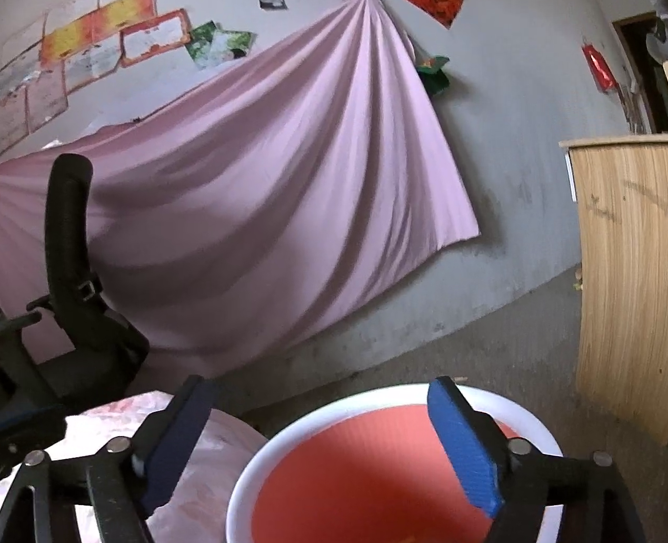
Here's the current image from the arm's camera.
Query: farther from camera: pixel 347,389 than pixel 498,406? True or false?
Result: true
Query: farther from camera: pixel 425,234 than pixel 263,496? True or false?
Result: true
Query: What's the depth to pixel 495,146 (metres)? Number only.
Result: 1.29
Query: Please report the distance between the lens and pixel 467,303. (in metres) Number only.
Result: 1.35
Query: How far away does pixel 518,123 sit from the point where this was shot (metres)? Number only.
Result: 1.32
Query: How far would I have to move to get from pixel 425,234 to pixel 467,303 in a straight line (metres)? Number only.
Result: 0.40
